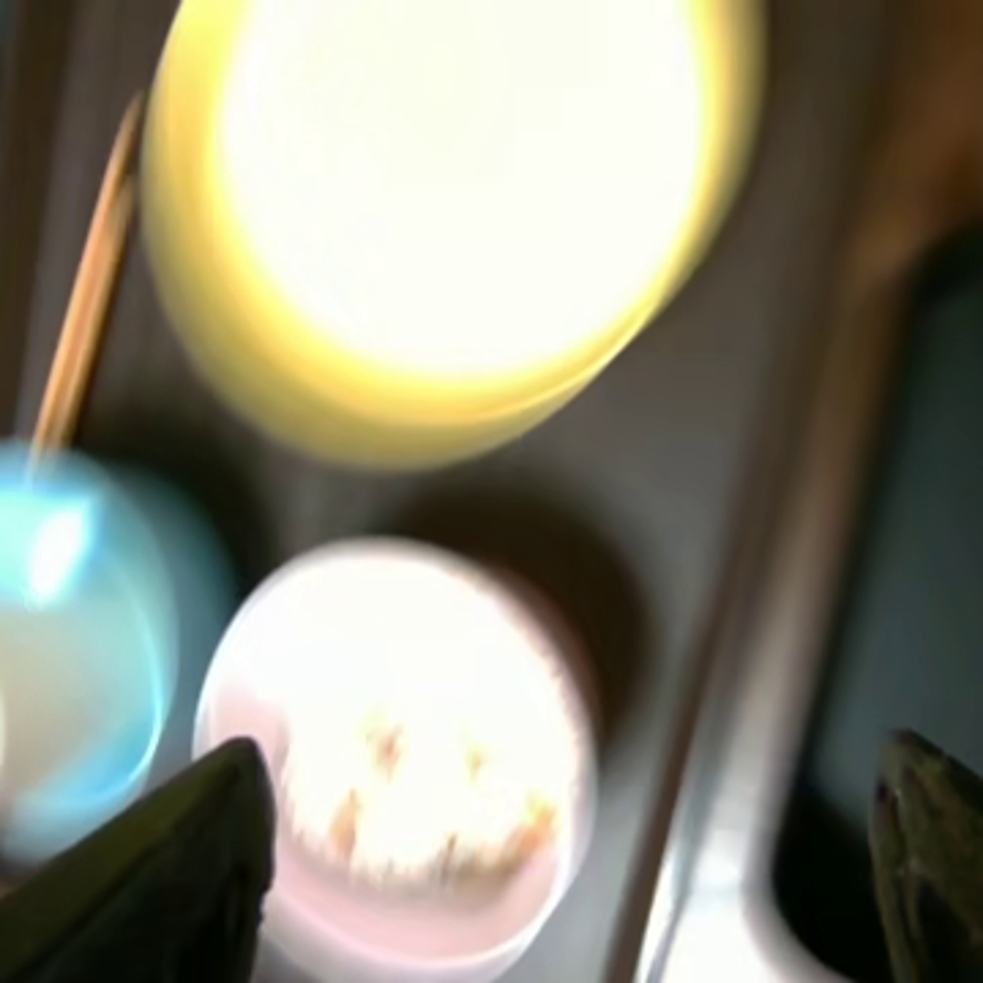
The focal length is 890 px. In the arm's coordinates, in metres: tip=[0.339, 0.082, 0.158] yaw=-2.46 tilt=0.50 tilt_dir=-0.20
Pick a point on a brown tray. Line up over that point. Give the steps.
Brown tray: at (613, 506)
Going straight down, the gripper lands at: (747, 584)
Gap right in the picture ≈ -0.040 m
Gap up in the picture ≈ 0.021 m
Picture right, in the arm's axes = (cos(yaw), sin(yaw)) = (cos(-2.46), sin(-2.46)) = (-0.777, -0.630)
Picture up, in the arm's axes = (-sin(yaw), cos(yaw)) = (0.630, -0.777)
Move = gap right · picture right + gap up · picture up = -0.040 · (-0.777, -0.630) + 0.021 · (0.630, -0.777) = (0.044, 0.009) m
New position = tip + move = (0.339, 0.082) + (0.044, 0.009) = (0.383, 0.091) m
Length of the move = √(0.044² + 0.009²) = 0.045 m
Lined up before moving (within 0.02 m)? 0.045 ≥ 0.02, so no
